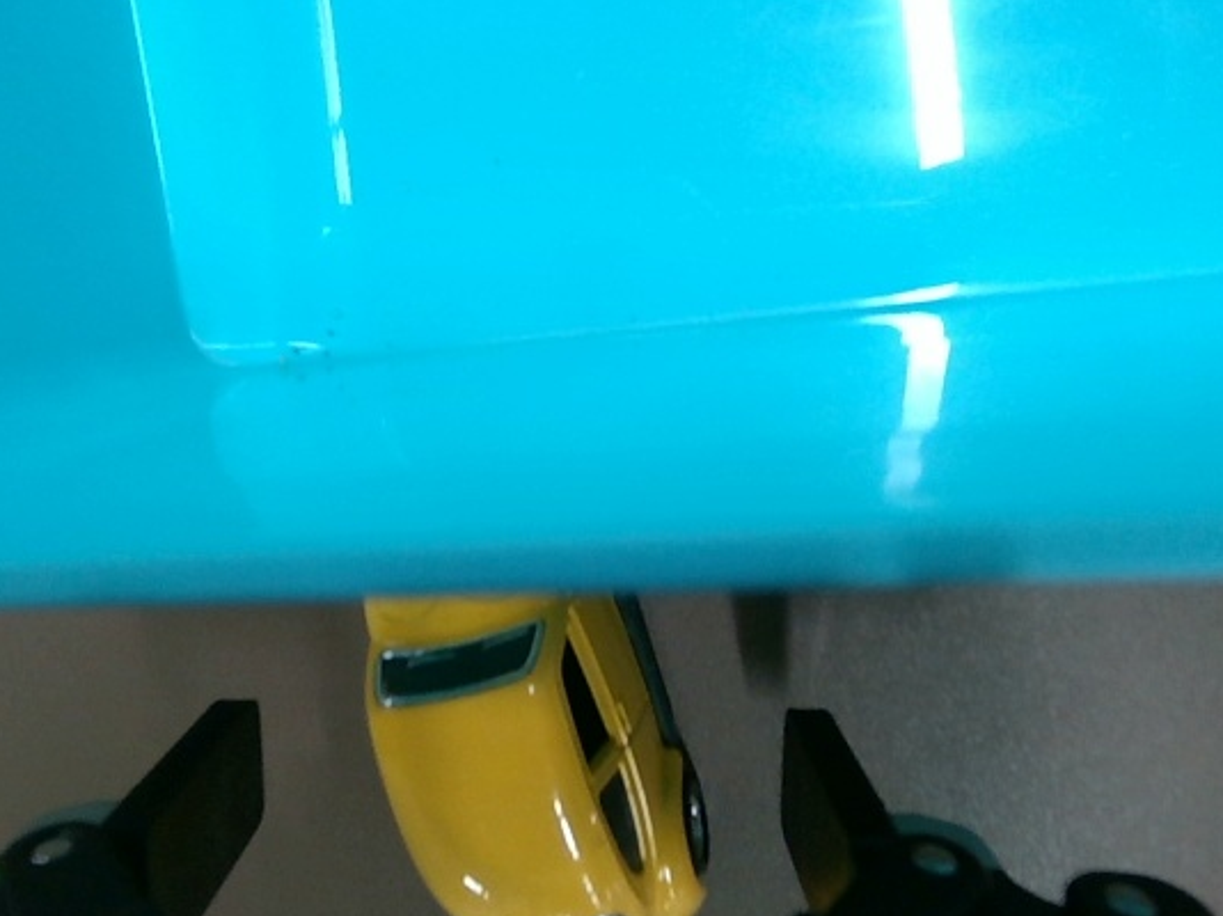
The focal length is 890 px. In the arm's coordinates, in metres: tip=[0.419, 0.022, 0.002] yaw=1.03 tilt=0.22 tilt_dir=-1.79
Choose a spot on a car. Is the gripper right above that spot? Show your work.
Car: at (539, 777)
Spot straight below the gripper: (524, 757)
Offset right in the image ≈ 0.010 m
Offset up in the image ≈ 0.011 m (as if seen from straight overhead; perspective puts the point's pixel below the landing spot)
Image right, in the arm's axes = (cos(yaw), sin(yaw)) = (cos(1.03), sin(1.03)) = (0.515, 0.857)
Image up, in the arm's axes = (-sin(yaw), cos(yaw)) = (-0.857, 0.515)
Move = offset right × image right + offset up × image up = 0.010 × (0.515, 0.857) + 0.011 × (-0.857, 0.515) = (-0.004, 0.014) m
Goal = tip + move = (0.419, 0.022) + (-0.004, 0.014) = (0.415, 0.036) m
Distance to move = √((-0.004)² + 0.014²) = 0.015 m
Lined up (within 0.02 m)? 0.015 < 0.02, so yes
